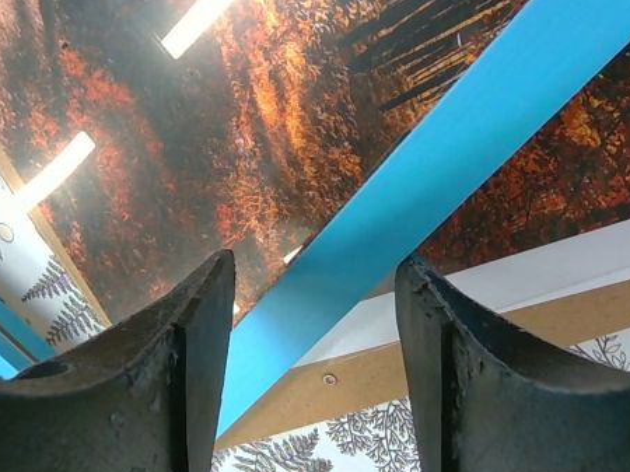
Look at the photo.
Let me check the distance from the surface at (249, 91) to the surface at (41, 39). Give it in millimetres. approximately 73 mm
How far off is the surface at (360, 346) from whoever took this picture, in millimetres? approximately 181 mm
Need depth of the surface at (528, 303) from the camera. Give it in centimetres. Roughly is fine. approximately 16 cm
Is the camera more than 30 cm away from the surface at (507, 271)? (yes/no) no
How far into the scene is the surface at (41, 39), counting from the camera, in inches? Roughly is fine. approximately 7 in
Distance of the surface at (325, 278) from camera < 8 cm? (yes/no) no
